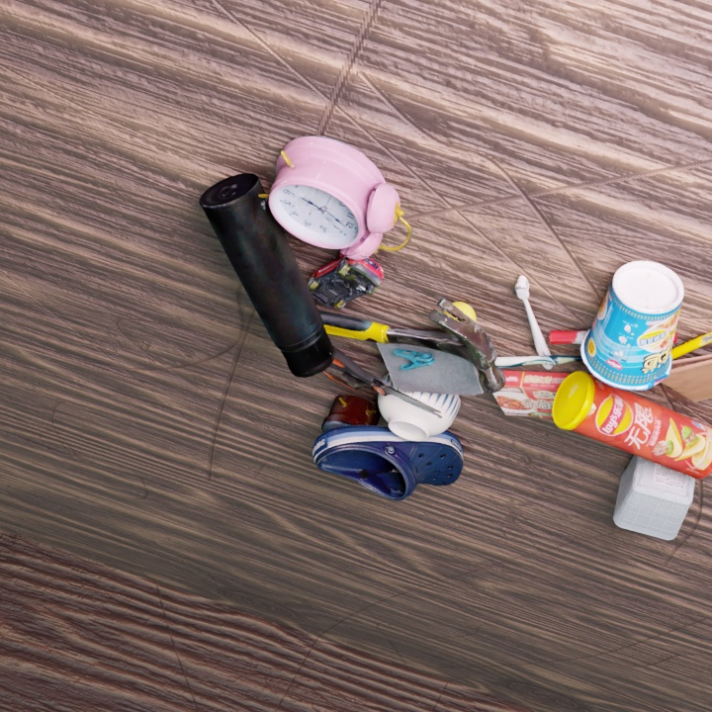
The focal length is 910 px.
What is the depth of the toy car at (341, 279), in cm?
105.2
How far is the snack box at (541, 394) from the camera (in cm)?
116.2
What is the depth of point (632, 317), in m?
0.88
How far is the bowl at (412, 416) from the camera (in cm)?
126.6
